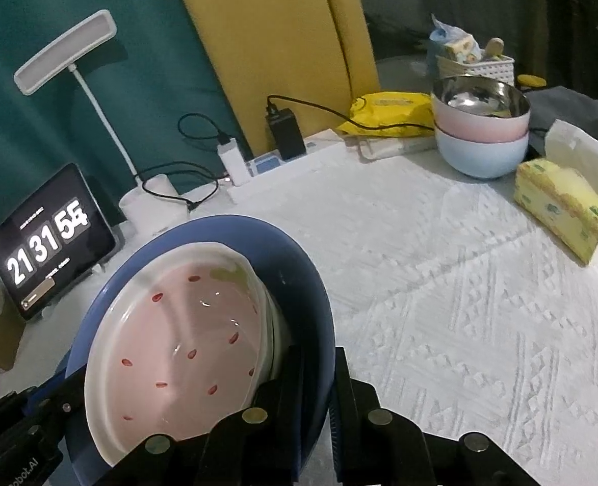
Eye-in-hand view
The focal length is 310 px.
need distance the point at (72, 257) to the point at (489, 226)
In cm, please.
59.1
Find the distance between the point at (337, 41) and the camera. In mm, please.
384
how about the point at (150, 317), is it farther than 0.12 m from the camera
yes
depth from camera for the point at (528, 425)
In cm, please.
14.3
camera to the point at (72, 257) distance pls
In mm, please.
425
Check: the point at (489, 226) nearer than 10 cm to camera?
no
